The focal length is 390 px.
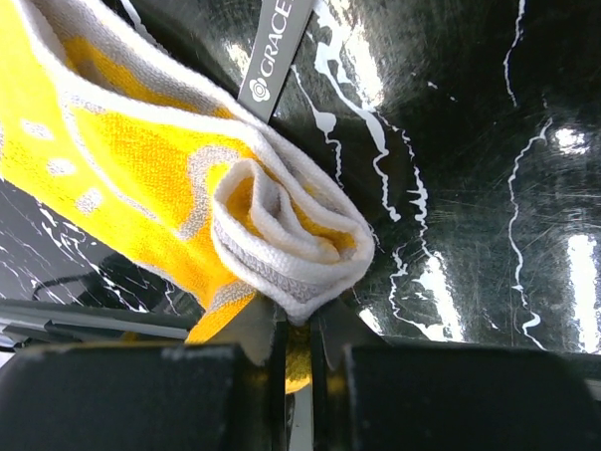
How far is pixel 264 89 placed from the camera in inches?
4.73

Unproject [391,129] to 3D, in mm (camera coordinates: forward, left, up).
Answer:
(111, -26, 27)

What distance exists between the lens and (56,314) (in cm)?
38.5

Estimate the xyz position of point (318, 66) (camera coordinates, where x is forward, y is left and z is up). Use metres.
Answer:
(0.108, -0.005, 0.044)

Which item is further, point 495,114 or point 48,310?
point 48,310

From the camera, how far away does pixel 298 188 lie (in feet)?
0.406

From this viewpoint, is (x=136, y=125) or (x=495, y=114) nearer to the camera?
(x=495, y=114)

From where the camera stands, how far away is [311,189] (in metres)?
0.127

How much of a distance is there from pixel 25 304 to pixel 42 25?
38.3cm

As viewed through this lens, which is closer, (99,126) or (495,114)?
(495,114)

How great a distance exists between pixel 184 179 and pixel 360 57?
0.082 m

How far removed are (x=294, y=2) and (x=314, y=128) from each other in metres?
0.036

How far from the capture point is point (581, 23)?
0.078 metres

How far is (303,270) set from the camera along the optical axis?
10.8 centimetres

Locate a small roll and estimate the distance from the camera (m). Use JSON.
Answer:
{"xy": [291, 230], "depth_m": 0.119}

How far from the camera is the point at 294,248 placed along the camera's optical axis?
0.114 metres

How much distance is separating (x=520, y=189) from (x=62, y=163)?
19.1 centimetres

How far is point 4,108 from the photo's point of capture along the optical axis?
17.2 centimetres
